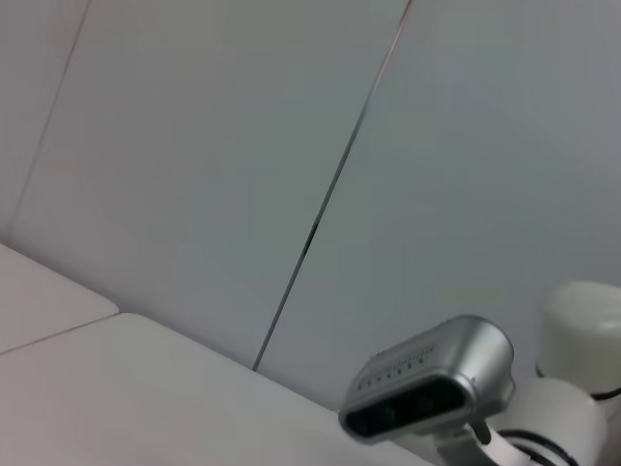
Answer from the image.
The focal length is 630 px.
Question: What is the distance between the camera and the spot at pixel (430,237) (cm)?
Answer: 73.5cm

Question: What is the distance between the camera and the spot at pixel (396,205) (cm)?
Answer: 74.0cm

Question: What is the distance between the camera and the spot at pixel (456,291) (cm)?
Answer: 73.2cm

Question: What is the distance between the camera and the spot at pixel (442,18) (cm)?
Answer: 72.0cm

Question: What is the distance between the camera and the spot at pixel (158,215) (cm)?
Answer: 80.3cm

Question: What is the distance between the camera and the spot at pixel (31,332) (cm)?
Answer: 64.2cm

Question: From where this photo was taken, how far away is the spot at pixel (445,126) (cm)?
Answer: 72.4cm

Question: Measure the straight-line distance from the spot at pixel (430,237) to the spot at pixel (442,18). Measure in cm.
Answer: 24.8cm

